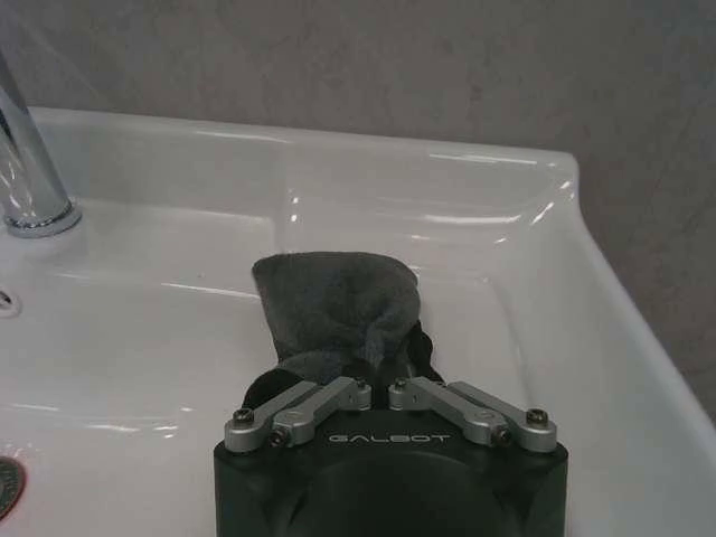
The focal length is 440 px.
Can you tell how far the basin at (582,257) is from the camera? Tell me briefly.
0.268 m from the camera.
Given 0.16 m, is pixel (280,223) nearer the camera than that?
no
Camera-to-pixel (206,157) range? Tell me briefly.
About 0.329 m.
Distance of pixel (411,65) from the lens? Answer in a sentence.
The depth is 0.302 m.
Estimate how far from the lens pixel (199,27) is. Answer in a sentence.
The camera is 0.297 m from pixel (199,27).
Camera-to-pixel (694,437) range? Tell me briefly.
Close to 0.170 m.
